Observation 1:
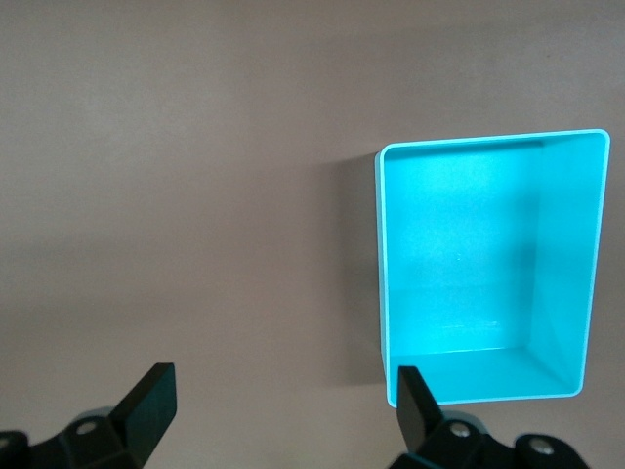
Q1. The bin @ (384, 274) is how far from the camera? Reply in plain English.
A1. The bin @ (384, 274) sits about 439 mm away.

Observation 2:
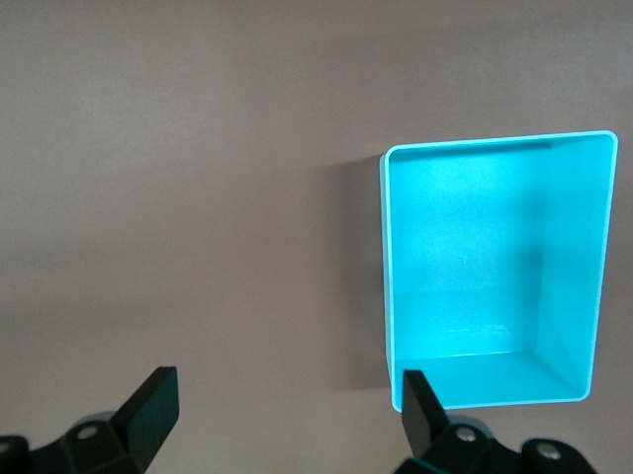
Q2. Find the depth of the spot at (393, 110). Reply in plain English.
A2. Roughly 484 mm from the viewpoint.

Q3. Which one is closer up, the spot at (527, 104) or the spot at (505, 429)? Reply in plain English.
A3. The spot at (527, 104) is nearer the lens.

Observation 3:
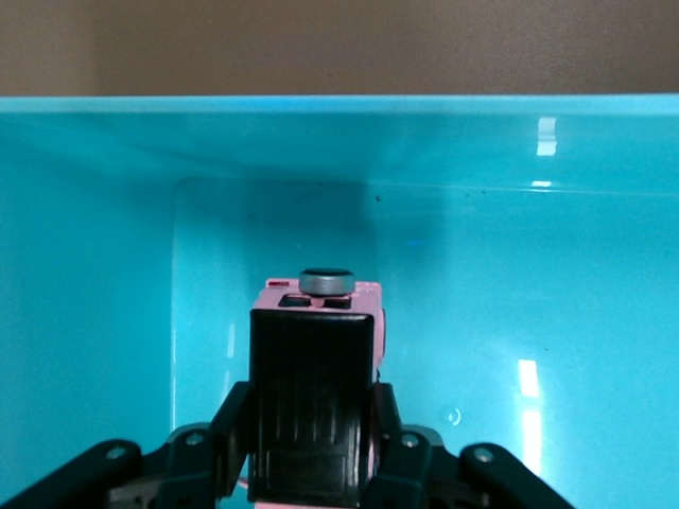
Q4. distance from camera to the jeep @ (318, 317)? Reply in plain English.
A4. It's 141 mm away.

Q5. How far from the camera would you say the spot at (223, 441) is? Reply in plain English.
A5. About 120 mm.

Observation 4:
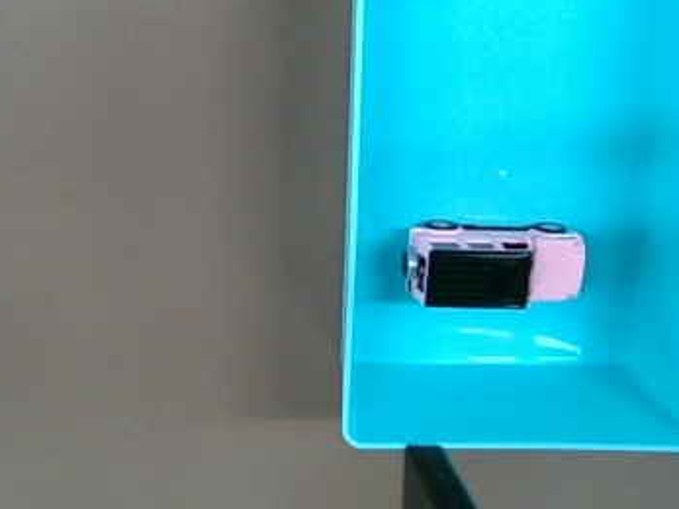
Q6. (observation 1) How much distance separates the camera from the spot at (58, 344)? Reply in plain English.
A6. Close to 560 mm.

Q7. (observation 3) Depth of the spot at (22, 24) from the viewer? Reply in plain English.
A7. The depth is 233 mm.

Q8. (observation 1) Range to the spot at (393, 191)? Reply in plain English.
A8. Depth: 506 mm.

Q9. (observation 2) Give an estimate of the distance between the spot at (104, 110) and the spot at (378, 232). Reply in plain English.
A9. I'd say 388 mm.

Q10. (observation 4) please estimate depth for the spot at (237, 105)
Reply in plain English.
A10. Maybe 536 mm.

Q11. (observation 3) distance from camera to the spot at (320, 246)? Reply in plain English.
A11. Depth: 207 mm.

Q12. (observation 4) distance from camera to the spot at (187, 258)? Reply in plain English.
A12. Somewhere near 570 mm.

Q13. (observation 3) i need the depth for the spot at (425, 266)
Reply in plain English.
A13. Roughly 199 mm from the viewpoint.

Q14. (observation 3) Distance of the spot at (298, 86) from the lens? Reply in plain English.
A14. That's 205 mm.

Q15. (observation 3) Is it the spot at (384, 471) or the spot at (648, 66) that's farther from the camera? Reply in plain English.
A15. The spot at (648, 66), it's more distant.

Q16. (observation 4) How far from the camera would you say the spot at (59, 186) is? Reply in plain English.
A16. I'd say 541 mm.

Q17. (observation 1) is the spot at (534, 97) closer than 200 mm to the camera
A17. no

